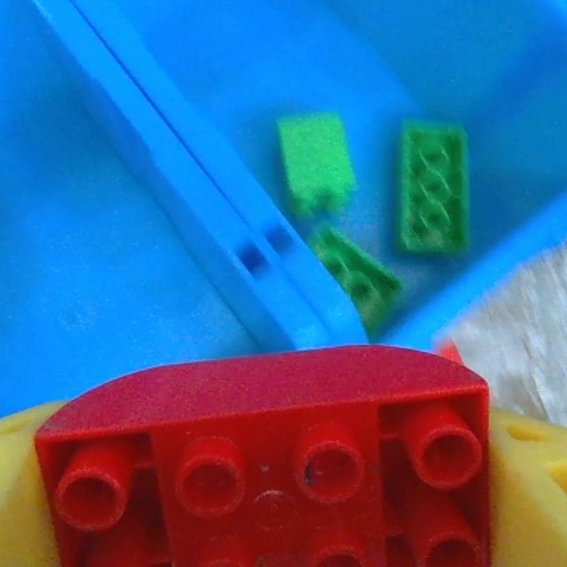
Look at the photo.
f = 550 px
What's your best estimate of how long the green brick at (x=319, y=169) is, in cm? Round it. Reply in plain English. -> From one end to the other, the green brick at (x=319, y=169) is roughly 5 centimetres.
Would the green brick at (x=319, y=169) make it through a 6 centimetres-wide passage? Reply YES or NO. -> YES
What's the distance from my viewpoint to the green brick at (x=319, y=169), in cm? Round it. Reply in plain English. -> Measured from the camera, the green brick at (x=319, y=169) is 26 centimetres away.
